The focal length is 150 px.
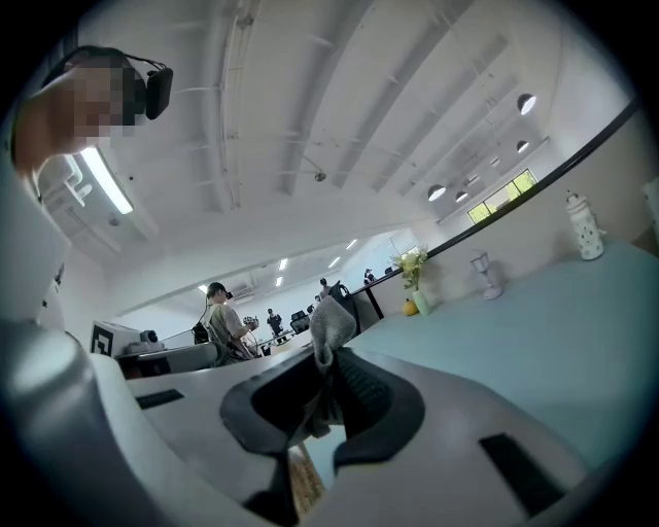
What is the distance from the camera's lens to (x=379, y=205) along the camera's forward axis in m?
4.283

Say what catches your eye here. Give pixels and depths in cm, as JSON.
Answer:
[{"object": "grey cloth", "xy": [327, 322], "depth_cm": 9.8}]

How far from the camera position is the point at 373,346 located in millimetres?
628

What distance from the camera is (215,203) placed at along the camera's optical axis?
2367 millimetres

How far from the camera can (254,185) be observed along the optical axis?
8.449 feet

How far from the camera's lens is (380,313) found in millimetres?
1106

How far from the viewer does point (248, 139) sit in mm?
1755

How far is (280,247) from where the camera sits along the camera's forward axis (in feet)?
9.064

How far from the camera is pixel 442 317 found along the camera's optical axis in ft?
1.726

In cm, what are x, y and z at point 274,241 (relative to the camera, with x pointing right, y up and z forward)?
(-103.4, 50.0, 274.7)

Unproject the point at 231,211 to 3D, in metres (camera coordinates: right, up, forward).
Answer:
(-1.898, 1.090, 2.584)

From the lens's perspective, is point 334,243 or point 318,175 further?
point 334,243

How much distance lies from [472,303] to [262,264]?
276.0 cm

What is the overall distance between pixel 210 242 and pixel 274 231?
1.162 m

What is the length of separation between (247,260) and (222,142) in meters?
1.802

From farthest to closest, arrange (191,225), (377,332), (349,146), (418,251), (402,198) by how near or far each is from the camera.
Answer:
(402,198) → (349,146) → (191,225) → (377,332) → (418,251)

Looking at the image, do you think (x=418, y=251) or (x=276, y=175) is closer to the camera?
(x=418, y=251)

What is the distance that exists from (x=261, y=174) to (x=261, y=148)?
507 millimetres
